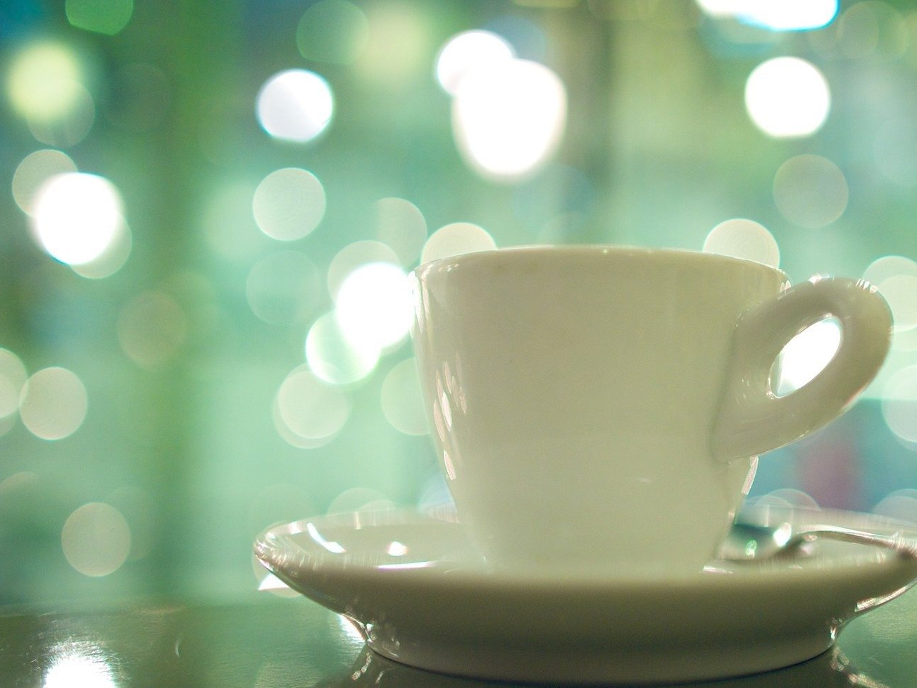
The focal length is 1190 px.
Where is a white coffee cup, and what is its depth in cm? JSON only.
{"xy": [621, 397], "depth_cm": 21.6}
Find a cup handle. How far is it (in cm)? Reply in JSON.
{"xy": [819, 394], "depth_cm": 21.2}
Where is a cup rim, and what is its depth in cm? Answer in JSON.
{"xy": [593, 254], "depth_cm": 21.5}
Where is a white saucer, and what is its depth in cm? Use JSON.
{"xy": [594, 612], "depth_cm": 16.9}
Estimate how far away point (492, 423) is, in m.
0.22
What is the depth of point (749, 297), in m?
0.23
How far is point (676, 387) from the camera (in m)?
0.22
